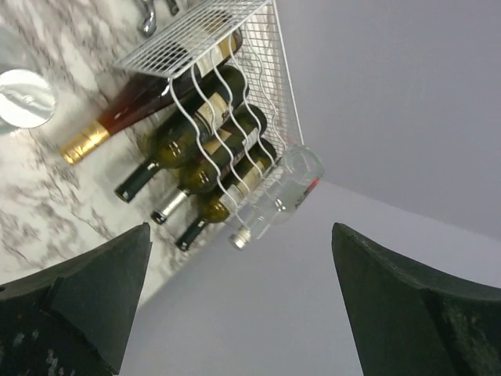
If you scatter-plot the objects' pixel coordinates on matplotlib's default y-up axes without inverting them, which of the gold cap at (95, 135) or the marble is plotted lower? the gold cap
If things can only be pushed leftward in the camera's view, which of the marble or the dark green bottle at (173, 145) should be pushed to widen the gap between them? the marble
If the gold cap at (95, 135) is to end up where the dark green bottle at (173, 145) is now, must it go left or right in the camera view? right
